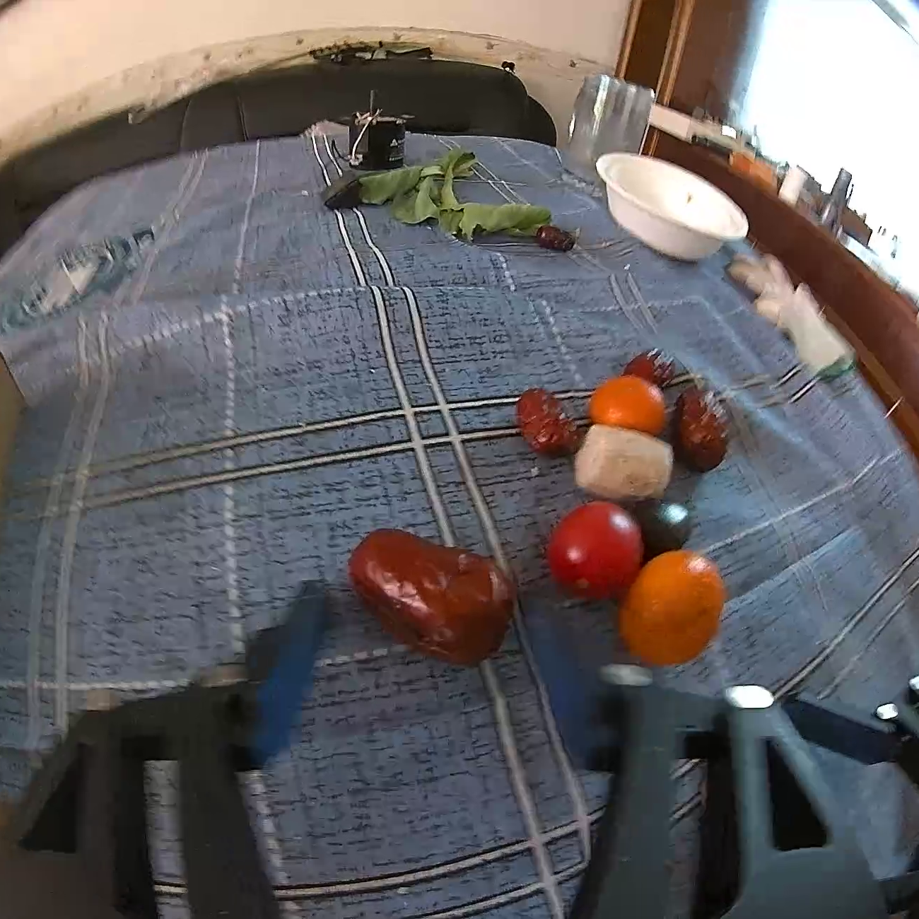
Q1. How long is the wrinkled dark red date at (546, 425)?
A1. It comes to about 2.9 cm.

